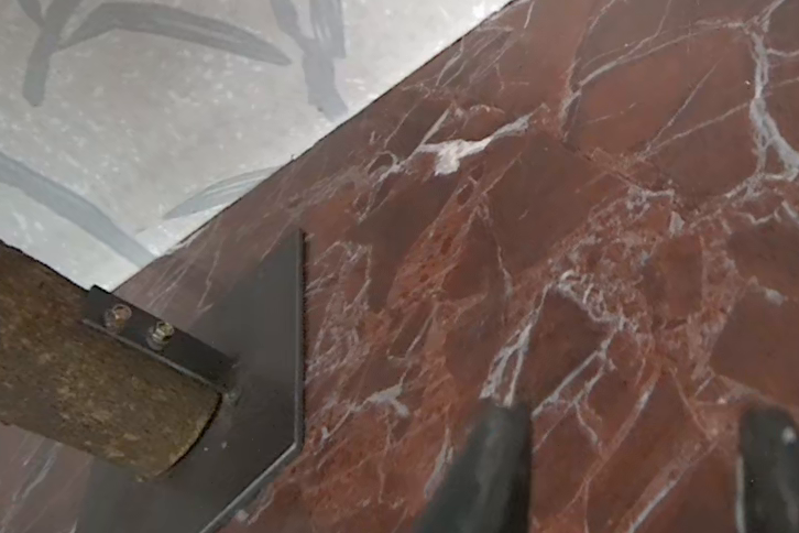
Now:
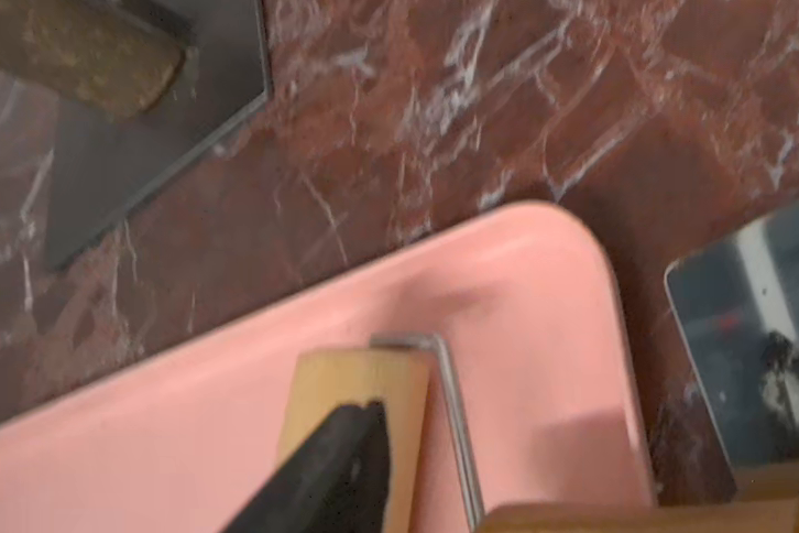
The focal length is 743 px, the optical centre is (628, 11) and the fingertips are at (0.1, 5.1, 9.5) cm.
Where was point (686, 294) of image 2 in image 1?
out of view
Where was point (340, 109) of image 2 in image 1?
[369, 459]
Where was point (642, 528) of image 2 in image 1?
out of view
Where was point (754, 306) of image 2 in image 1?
out of view
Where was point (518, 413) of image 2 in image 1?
out of view
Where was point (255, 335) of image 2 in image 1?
out of view
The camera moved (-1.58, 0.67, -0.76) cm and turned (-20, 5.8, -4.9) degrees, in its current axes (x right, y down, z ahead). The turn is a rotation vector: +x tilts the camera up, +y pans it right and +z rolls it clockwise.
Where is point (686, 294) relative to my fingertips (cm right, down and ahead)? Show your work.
In image 1: out of view, so can't triangulate
Depth ≈ 20.6 cm
Right of the camera ≈ 1.6 cm
Down from the camera ≈ 7.3 cm
Offset = (right, down, depth) - fingertips = (1.6, 7.3, 20.6) - (0.1, 5.1, 9.5) = (1.5, 2.2, 11.1) cm
Is that point where the fingertips would close? no
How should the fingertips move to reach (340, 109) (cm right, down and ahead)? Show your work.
In image 1: (369, 459)
Lens distortion: small
Without the rotation = (369, 459) rotated by (20, -5.8, 4.9) degrees = (296, 144)
Shift in x = 296 - 340 = -44 px
Pixels from centre = 296 - 628 = -332 px
Depth = (focal length * move right - pixels from centre * move ahead) / shift = (743 * (-1.58) - (-332) * (-0.76)) / (-44) = (-1173.94 - 252.32) / (-44) = -1426.26 / (-44) = 32.4 cm
Right of the camera ≈ -12.5 cm
Down from the camera ≈ 4.0 cm
Offset = (right, down, depth) - fingertips = (-12.5, 4.0, 32.4) - (0.1, 5.1, 9.5) = (-12.6, -1.1, 22.9) cm
Is that point where the fingertips would close? no
